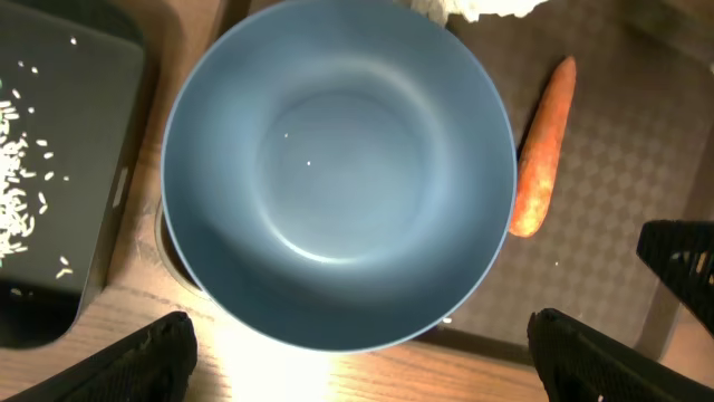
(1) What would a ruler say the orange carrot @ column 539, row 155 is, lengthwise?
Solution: 5.0 in
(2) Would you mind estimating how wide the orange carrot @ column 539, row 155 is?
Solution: 1.0 in
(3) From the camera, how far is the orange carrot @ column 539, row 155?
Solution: 9.9 in
